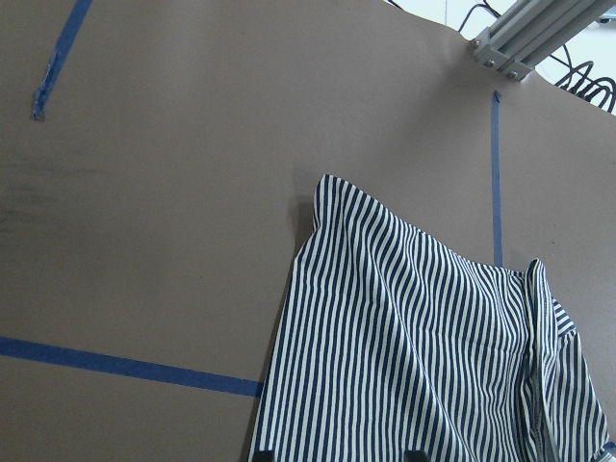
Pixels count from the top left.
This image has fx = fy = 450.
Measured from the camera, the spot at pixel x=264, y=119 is 37.1 cm away.
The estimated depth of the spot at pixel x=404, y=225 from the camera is 37.9 cm.
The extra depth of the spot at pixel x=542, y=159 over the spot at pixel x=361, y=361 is 15.6 cm.
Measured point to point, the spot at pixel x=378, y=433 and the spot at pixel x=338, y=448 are 3.3 cm apart.
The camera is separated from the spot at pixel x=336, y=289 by 34.6 cm.
